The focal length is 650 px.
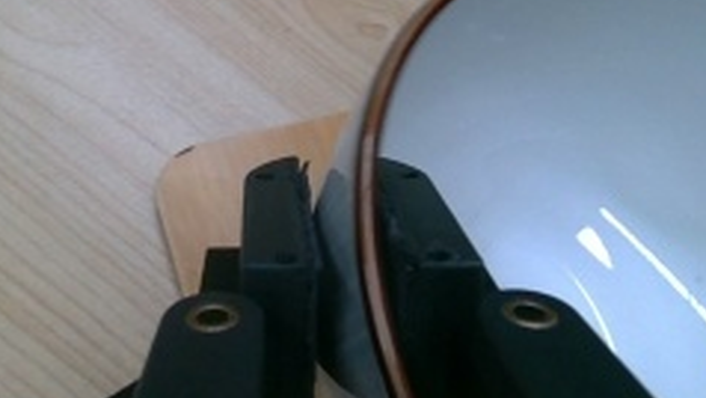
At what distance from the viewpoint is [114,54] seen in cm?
16.6

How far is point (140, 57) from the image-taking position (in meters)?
0.167

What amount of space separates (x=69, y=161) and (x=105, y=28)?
42mm

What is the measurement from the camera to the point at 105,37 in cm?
16.7

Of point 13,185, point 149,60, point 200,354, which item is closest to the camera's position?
point 200,354

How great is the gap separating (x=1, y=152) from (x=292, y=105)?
0.075 metres

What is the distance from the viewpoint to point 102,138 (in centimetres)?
15.5

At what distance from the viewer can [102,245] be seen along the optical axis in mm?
145

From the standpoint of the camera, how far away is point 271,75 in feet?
0.574

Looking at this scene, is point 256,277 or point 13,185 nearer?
point 256,277

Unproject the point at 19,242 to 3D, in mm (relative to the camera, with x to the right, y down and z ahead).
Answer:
(-76, 10, 140)

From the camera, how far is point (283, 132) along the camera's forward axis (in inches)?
6.49

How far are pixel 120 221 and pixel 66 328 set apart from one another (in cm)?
2.7

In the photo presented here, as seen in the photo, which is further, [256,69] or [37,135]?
[256,69]

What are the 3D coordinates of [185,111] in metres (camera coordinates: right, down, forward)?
(-0.044, -0.023, 0.164)

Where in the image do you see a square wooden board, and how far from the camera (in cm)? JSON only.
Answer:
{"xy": [223, 203], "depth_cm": 15.3}

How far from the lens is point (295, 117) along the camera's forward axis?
0.171 m

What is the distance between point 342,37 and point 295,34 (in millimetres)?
14
